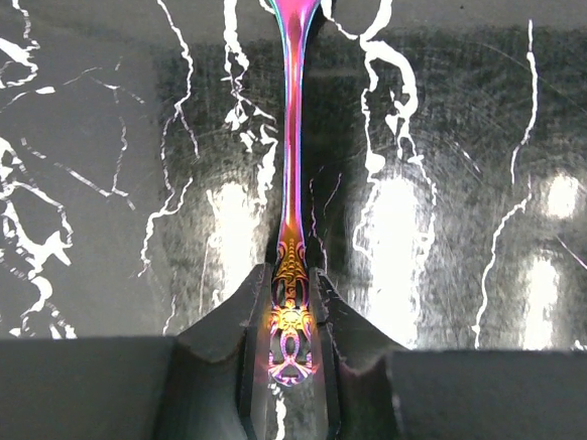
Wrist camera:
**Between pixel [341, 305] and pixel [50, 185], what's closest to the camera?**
Pixel [341, 305]

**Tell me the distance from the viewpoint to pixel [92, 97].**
About 14.6 cm

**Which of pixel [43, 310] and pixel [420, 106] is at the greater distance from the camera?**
Pixel [43, 310]

